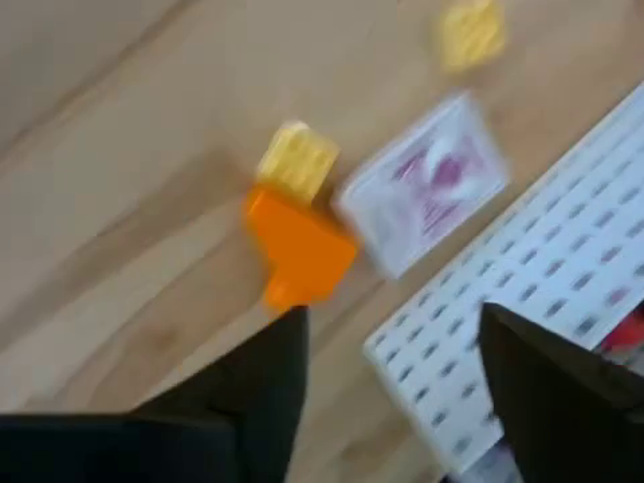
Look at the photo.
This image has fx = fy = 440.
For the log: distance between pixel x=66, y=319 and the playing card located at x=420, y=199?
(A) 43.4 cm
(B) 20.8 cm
B
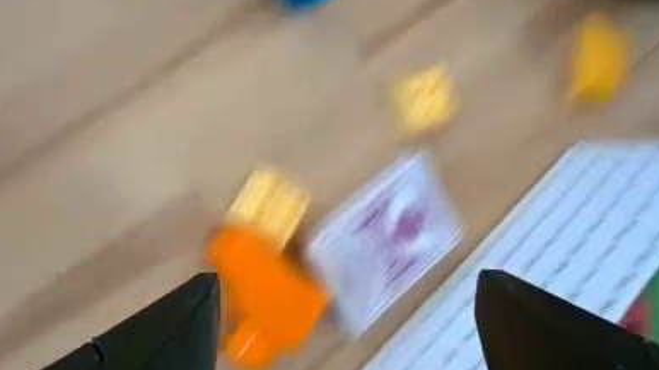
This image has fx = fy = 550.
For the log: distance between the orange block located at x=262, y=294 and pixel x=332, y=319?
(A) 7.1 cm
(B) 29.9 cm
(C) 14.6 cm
A
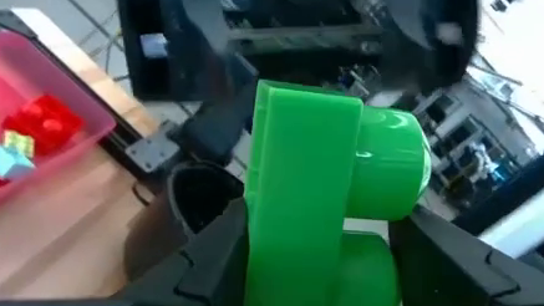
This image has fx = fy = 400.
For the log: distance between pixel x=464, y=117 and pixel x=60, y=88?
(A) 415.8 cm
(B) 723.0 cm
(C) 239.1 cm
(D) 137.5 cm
A
